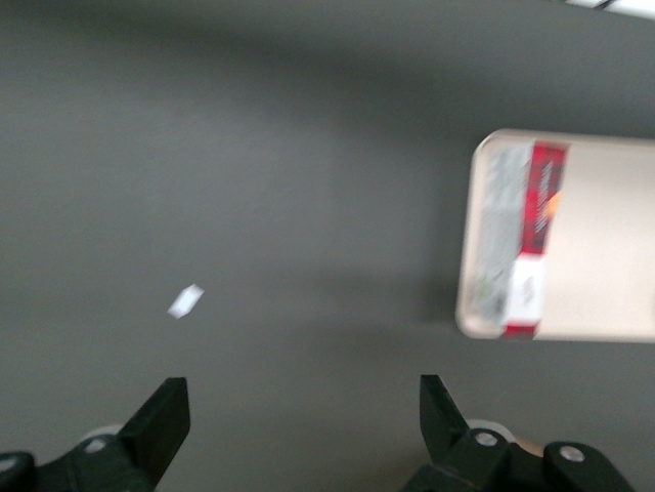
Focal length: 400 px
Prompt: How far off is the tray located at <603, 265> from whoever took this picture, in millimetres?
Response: About 544 mm from the camera.

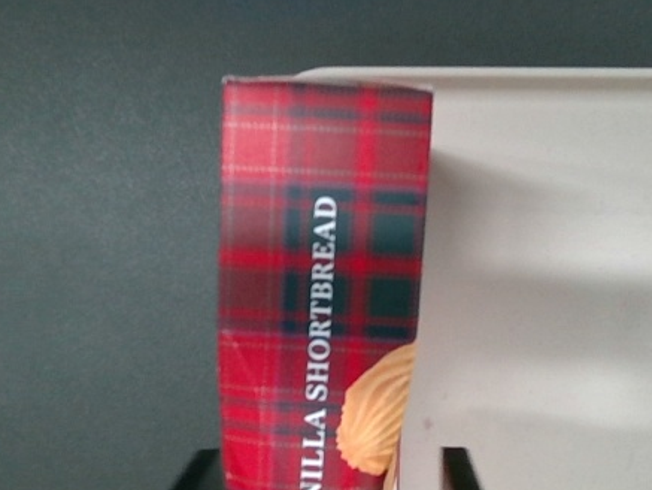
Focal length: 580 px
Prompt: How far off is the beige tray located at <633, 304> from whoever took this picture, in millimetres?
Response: About 208 mm from the camera.

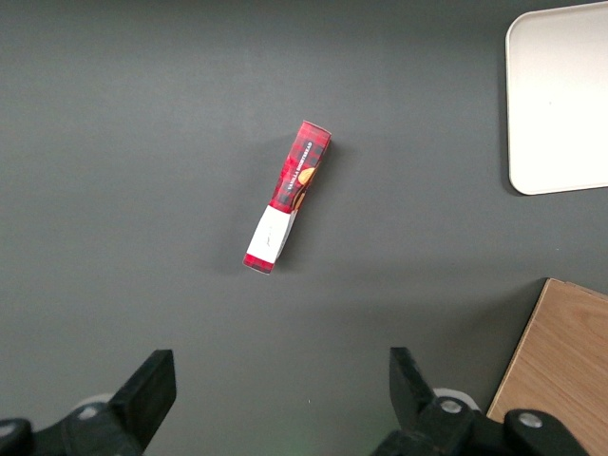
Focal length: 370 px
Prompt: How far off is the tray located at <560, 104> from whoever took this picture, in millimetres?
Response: About 558 mm from the camera.

